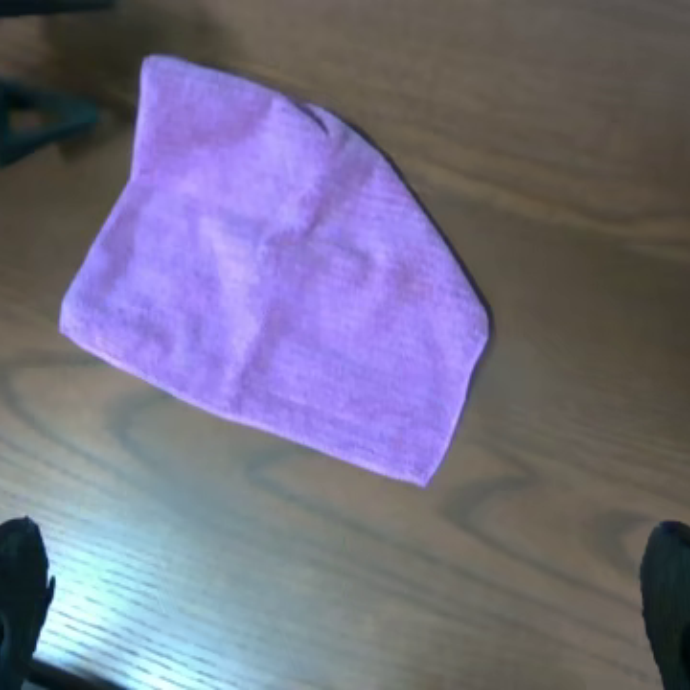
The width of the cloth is 28.0 cm.
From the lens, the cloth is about 43.5 cm away.
